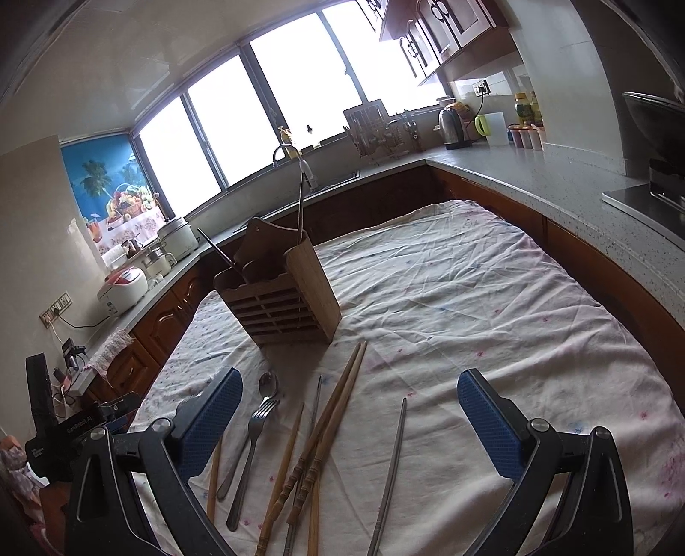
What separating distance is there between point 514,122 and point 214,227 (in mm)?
2279

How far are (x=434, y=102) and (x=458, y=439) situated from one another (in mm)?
2134

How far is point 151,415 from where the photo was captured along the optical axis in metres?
0.357

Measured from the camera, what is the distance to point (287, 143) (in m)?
1.632

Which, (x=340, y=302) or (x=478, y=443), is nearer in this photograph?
(x=478, y=443)

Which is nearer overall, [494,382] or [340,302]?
[494,382]

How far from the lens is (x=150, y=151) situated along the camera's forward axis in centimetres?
172.7

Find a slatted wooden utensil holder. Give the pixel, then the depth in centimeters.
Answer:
[283, 295], 33.4 centimeters

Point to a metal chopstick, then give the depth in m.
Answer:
(392, 466), 0.187 m

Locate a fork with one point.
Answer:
[253, 445]

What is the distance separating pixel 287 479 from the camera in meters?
0.206

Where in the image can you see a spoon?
[268, 385]

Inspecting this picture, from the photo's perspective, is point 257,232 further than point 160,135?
No

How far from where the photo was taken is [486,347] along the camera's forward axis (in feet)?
0.807

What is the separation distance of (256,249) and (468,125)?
1483mm

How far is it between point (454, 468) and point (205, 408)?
0.187 metres

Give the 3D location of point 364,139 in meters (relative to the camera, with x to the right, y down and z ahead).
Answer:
(0.102, -0.955, 1.432)

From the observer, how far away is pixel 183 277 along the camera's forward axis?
1309mm

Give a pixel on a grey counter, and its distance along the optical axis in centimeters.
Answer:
[557, 188], 36.7 centimeters

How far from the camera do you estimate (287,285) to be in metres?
0.321

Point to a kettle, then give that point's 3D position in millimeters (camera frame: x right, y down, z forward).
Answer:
(450, 124), at (524, -868, 1078)

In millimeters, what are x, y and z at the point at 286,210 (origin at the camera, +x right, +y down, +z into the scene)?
(-326, -439, 1317)

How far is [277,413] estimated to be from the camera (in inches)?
11.23
